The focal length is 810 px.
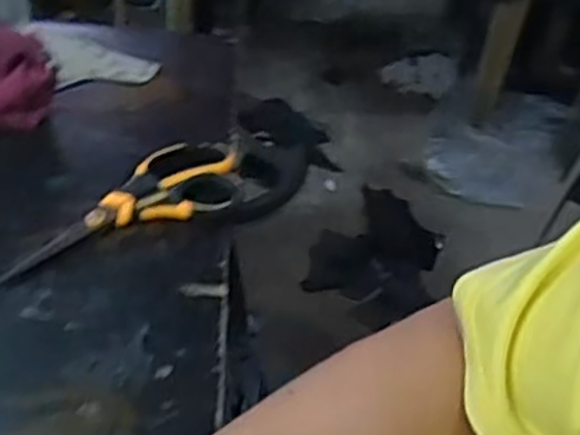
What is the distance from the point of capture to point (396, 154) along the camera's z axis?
74.96 inches

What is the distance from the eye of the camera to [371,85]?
2.07 m

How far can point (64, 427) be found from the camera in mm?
433

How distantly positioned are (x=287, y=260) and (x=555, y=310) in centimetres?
124.9

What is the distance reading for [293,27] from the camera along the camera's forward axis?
6.580 feet

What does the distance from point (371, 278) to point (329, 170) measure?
1.122ft

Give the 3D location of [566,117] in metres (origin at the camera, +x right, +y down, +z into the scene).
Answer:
(0.613, -0.222, 1.902)

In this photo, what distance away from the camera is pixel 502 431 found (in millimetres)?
346

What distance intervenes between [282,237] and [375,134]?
44.0cm

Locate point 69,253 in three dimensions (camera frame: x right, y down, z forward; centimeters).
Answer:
(-14.6, 2.4, 52.3)

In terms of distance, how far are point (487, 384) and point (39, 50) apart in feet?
1.44

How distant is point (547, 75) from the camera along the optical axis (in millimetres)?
2103

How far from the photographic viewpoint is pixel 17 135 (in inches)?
24.45

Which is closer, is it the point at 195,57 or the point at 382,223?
the point at 195,57

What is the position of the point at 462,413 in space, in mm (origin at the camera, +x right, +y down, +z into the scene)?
(72, 83, 352)

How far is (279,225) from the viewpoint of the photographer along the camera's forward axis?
161.4 centimetres

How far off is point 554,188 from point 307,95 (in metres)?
0.59

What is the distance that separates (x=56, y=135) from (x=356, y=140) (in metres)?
1.34

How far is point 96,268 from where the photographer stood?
51.8 cm
